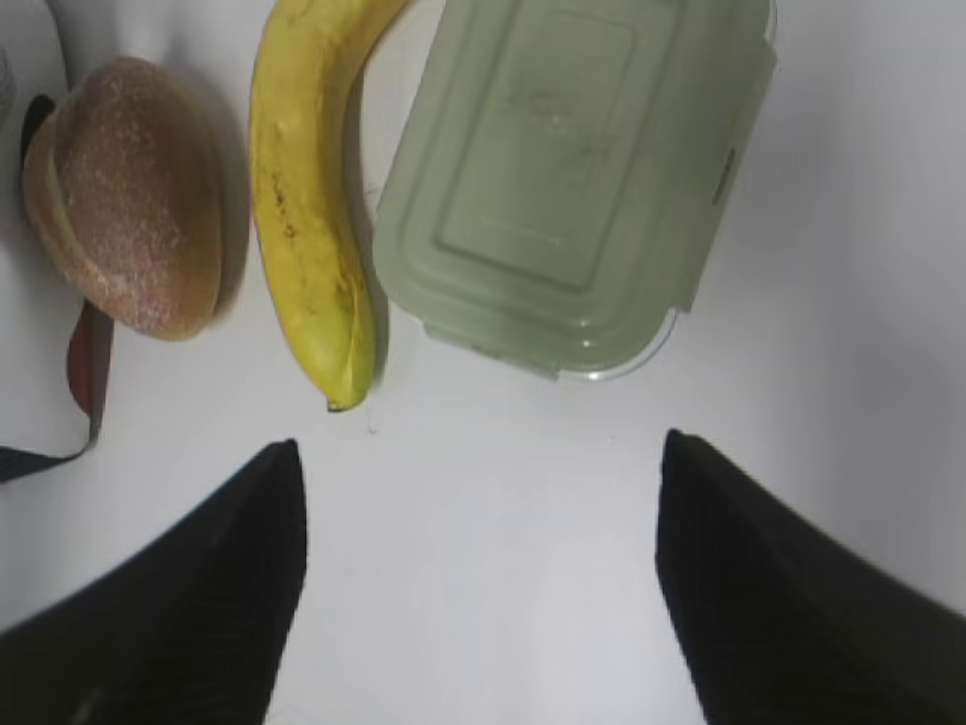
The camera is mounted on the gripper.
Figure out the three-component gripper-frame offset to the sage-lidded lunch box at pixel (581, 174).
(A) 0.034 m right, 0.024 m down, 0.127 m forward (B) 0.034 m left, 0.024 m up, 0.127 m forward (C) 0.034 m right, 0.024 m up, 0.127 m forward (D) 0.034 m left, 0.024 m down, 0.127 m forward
(C)

